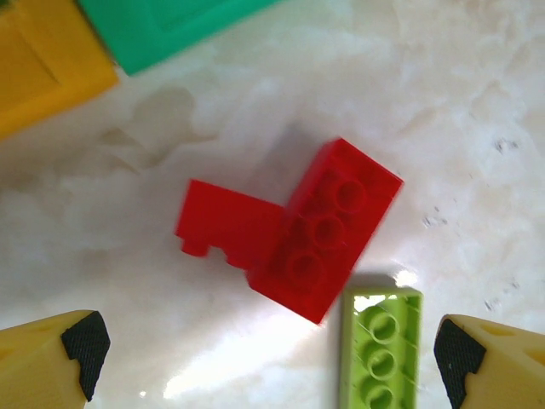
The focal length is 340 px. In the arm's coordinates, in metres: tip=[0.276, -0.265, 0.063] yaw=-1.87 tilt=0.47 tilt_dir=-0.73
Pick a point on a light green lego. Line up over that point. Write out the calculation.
Light green lego: pixel (381, 349)
Going straight down, the gripper lands at: (244, 284)
Error right in the picture ≈ 0.056 m
Error up in the picture ≈ -0.027 m
Picture right, in the arm's axes = (cos(yaw), sin(yaw)) = (cos(-1.87), sin(-1.87)) = (-0.295, -0.956)
Picture up, in the arm's axes = (-sin(yaw), cos(yaw)) = (0.956, -0.295)
Move = error right × picture right + error up × picture up = 0.056 × (-0.295, -0.956) + (-0.027) × (0.956, -0.295) = (-0.042, -0.046) m
New position = tip + move = (0.276, -0.265) + (-0.042, -0.046) = (0.234, -0.311) m
Length of the move = √((-0.042)² + (-0.046)²) = 0.062 m
Lined up before moving (within 0.02 m)? 0.062 ≥ 0.02, so no
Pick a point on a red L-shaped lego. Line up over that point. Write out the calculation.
Red L-shaped lego: pixel (289, 230)
Going straight down, the gripper lands at: (244, 284)
Error right in the picture ≈ 0.014 m
Error up in the picture ≈ 0.025 m
Picture right, in the arm's axes = (cos(yaw), sin(yaw)) = (cos(-1.87), sin(-1.87)) = (-0.295, -0.956)
Picture up, in the arm's axes = (-sin(yaw), cos(yaw)) = (0.956, -0.295)
Move = error right × picture right + error up × picture up = 0.014 × (-0.295, -0.956) + 0.025 × (0.956, -0.295) = (0.020, -0.021) m
New position = tip + move = (0.276, -0.265) + (0.020, -0.021) = (0.296, -0.286) m
Length of the move = √(0.020² + (-0.021)²) = 0.029 m
Lined up before moving (within 0.02 m)? 0.029 ≥ 0.02, so no
